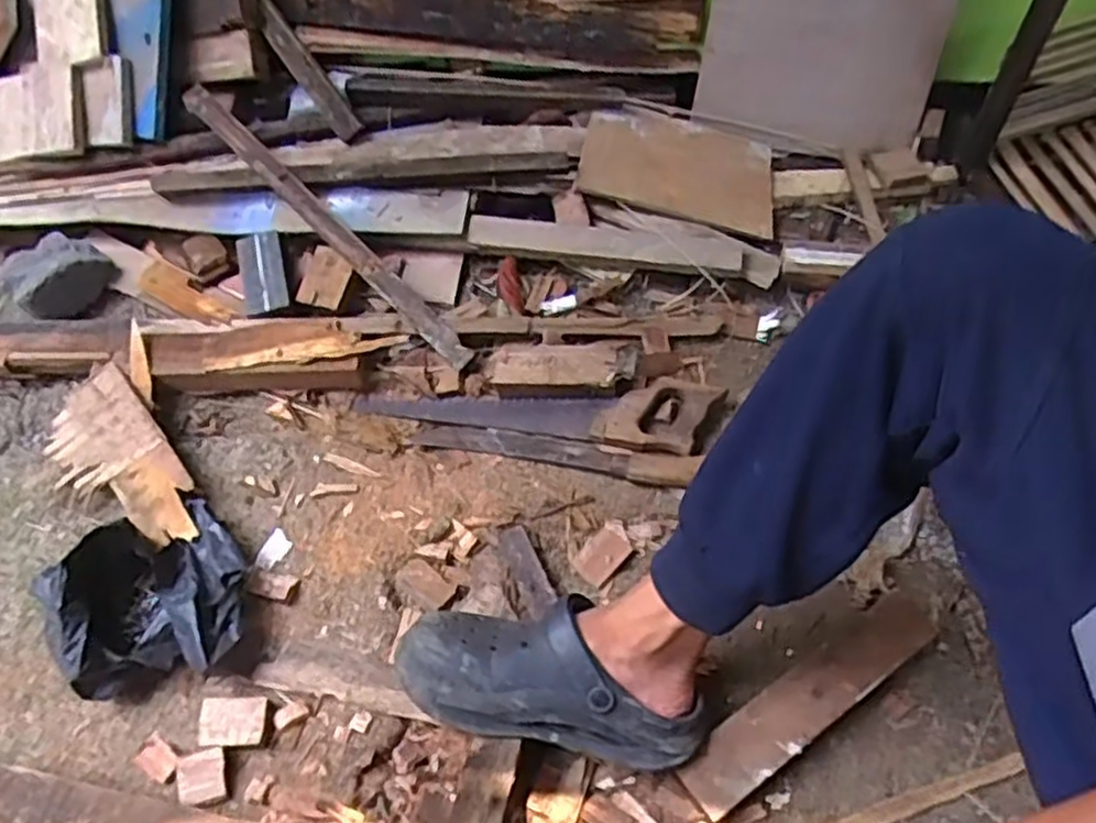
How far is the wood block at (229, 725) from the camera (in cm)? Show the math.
Edges: (198, 721), (266, 721)
Real size ≈ 6.2 cm
Size in the image = 266 − 198 = 68 px
Focal length ≈ 800 px
Depth = focal length × real size / size in the image = 800 × 6.2 / 68 = 72.9 cm
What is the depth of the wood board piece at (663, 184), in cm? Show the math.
Edges: (582, 144), (772, 195)
Real size ≈ 26.4 cm
Size in the image = √((772 − 582)² + (195 − 144)²) = 197 px
Depth = focal length × real size / size in the image = 800 × 26.4 / 197 = 107.2 cm
